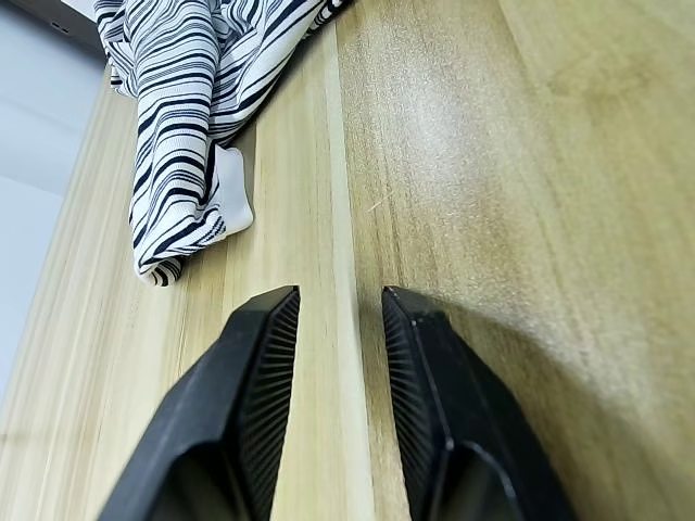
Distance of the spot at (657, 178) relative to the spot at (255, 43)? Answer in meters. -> 0.217
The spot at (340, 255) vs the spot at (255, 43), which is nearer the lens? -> spot at (340, 255)
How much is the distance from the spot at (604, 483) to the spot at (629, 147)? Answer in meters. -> 0.077
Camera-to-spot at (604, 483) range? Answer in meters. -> 0.068
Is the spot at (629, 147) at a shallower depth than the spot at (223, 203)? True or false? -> true
